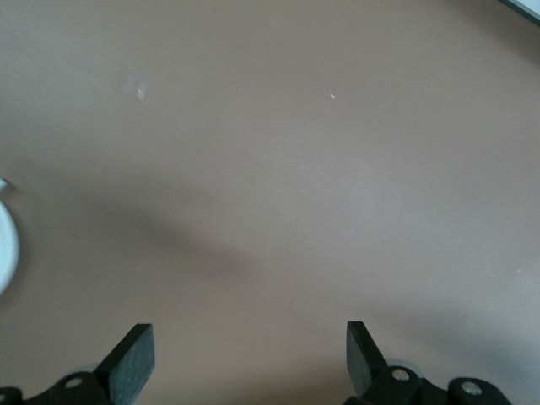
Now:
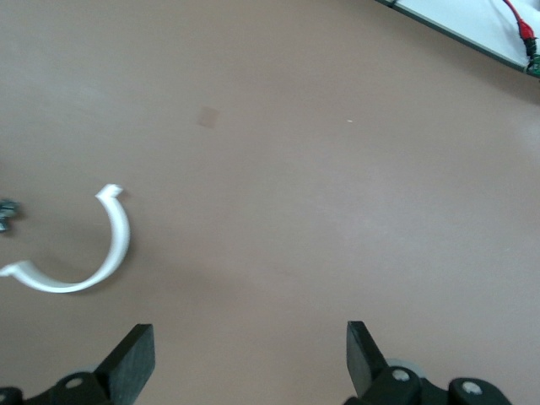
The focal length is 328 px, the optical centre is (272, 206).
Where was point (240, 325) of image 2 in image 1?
[176, 363]
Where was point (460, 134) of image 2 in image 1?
[476, 120]
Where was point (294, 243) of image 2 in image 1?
[250, 259]
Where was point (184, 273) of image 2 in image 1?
[99, 298]
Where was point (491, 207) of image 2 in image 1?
[505, 217]
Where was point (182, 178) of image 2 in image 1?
[94, 168]
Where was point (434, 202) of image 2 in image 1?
[436, 210]
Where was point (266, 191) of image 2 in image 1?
[213, 189]
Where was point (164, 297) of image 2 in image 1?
[71, 329]
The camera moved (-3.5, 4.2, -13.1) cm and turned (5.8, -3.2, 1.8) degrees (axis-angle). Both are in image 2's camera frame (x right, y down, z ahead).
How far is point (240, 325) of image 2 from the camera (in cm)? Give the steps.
Same point in image 1: (176, 363)
Lens distortion: small
Without the rotation = (176, 363) rotated by (-5.8, 3.2, -1.8) degrees = (196, 406)
Parallax in y = 406 − 325 = 81 px
Pixels from centre = 406 − 206 = 200 px
Depth = (focal length × move down − pixels from centre × move ahead) ÷ parallax = (328 × 4.2 − 200 × (-13.1)) ÷ 81 = (1377.6 − (-2620)) ÷ 81 = 3997.6 ÷ 81 = 49.4 cm
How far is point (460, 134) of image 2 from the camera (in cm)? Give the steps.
Same point in image 1: (476, 120)
Lens distortion: small
Without the rotation = (476, 120) rotated by (-5.8, 3.2, -1.8) degrees = (495, 146)
Parallax in x = 495 − 460 = 35 px
Pixels from centre = 495 − 272 = 223 px
Depth = (focal length × move right − pixels from centre × move ahead) ÷ parallax = (328 × (-3.5) − 223 × (-13.1)) ÷ 35 = (-1148 − (-2921.3)) ÷ 35 = 1773.3 ÷ 35 = 50.7 cm
